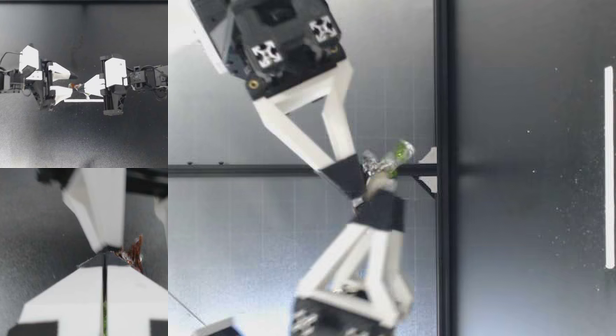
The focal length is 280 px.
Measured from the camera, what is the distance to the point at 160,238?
38.9 cm

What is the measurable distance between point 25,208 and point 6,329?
178 millimetres

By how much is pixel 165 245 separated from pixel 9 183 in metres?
0.252

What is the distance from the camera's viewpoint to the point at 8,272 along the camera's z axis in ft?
1.194

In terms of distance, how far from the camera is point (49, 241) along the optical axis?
0.388 meters

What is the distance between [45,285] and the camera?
1.159ft

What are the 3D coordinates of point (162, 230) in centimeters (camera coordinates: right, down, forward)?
(11.0, -3.0, 39.6)

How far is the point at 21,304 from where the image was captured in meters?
0.341

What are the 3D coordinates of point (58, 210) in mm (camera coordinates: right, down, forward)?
(-36, -60, 416)

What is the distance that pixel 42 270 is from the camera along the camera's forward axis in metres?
0.364

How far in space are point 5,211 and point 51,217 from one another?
2.62 inches

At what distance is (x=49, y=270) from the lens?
14.33 inches

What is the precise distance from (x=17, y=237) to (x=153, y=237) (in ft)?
0.612

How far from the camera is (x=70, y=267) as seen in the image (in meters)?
0.366

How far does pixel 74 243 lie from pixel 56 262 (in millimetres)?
37

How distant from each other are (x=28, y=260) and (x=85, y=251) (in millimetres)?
75

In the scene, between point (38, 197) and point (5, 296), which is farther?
point (38, 197)

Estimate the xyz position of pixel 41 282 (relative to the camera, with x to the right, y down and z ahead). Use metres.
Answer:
(-0.053, 0.038, 0.356)

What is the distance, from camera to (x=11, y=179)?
0.450m

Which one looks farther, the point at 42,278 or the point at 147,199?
the point at 147,199
